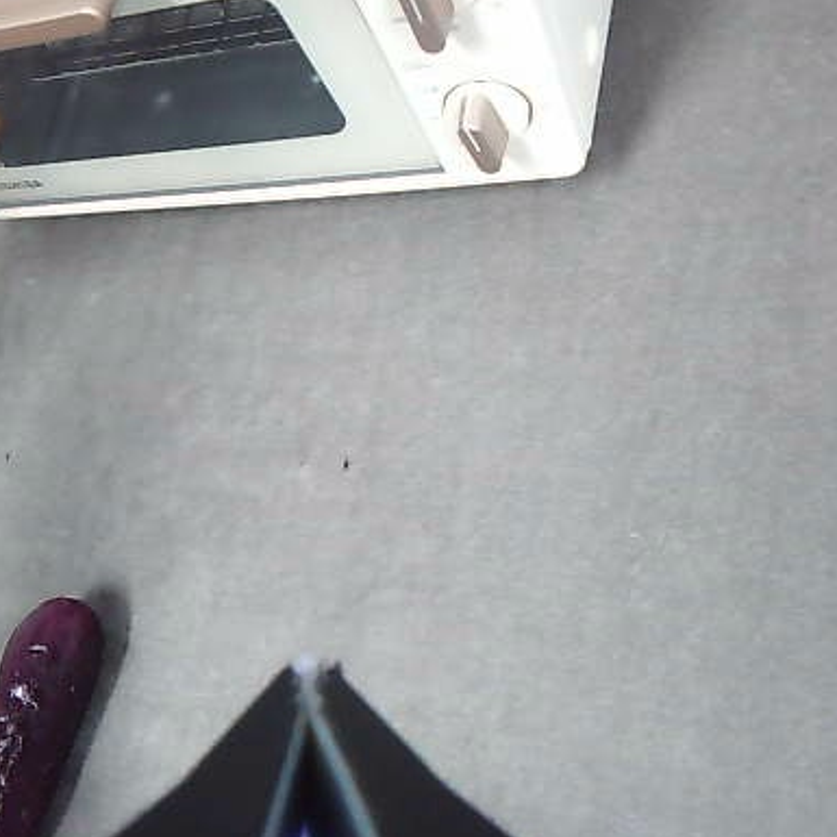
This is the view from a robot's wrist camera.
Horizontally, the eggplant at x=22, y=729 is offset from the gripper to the left.
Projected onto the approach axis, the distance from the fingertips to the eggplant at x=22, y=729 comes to 28 cm.
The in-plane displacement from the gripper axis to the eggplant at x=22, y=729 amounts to 14 cm to the left and 20 cm down.
